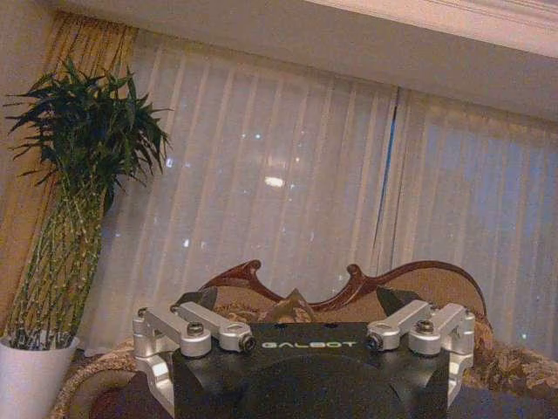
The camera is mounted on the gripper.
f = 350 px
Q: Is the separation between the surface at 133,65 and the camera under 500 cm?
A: Yes.
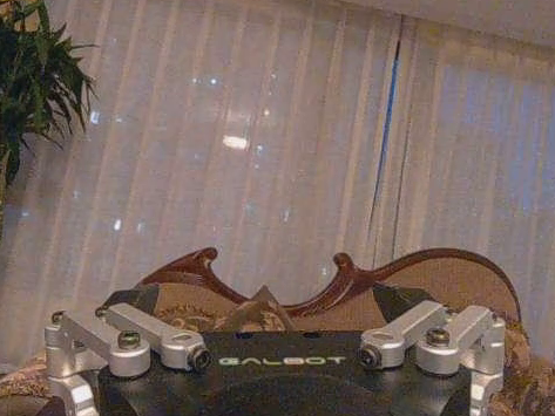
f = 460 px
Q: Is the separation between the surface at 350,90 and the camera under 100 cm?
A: No.
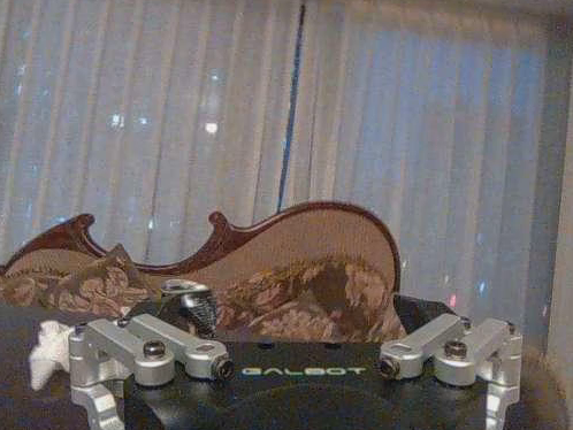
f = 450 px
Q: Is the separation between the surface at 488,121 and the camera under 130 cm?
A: No.
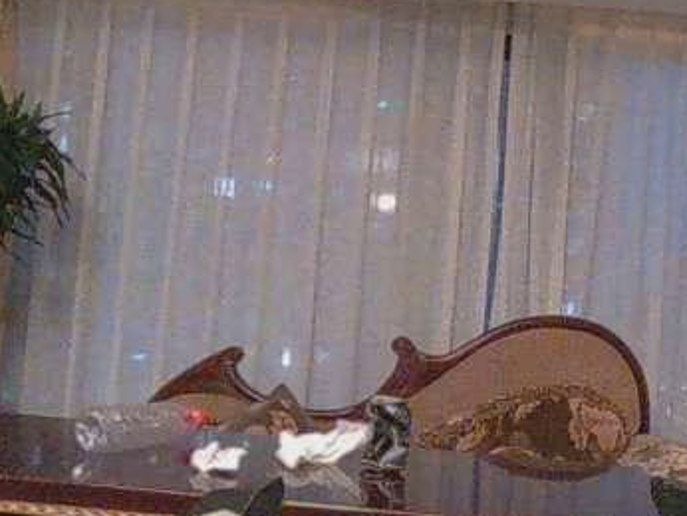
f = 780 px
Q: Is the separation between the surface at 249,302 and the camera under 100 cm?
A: No.
